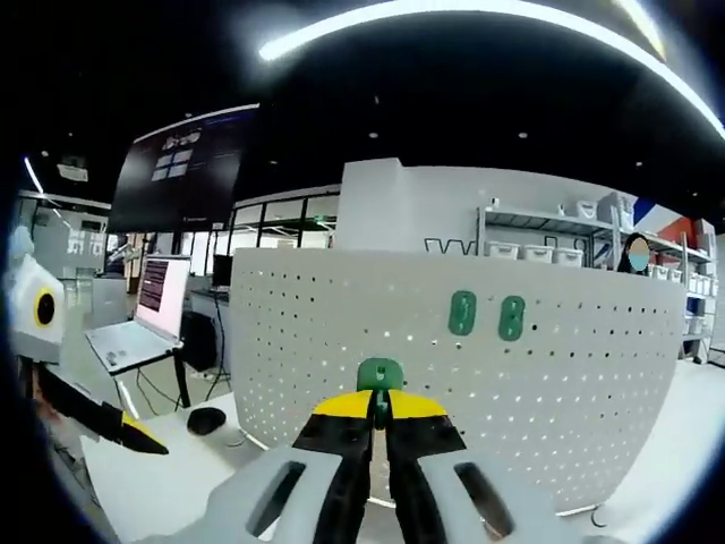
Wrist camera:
How far is the green hook assembly @ (380, 373) located from the mounted hooks @ (511, 319) in inches? Round it. 6 inches
Compare the depth of the black mouse @ (206, 419) and the plate @ (462, 313). Which is farther? The black mouse
So how far away from us is the spot at (352, 325) in this picture in inches? Round it. 11 inches
Which of the mounted hooks @ (511, 319) and the spot at (357, 84) is at the greater distance from the camera? The spot at (357, 84)
Tell which is farther away: the spot at (445, 312) or the green hook assembly @ (380, 373). The spot at (445, 312)
Depth estimate for the spot at (530, 425), please. (in inches) Round it. 7 inches
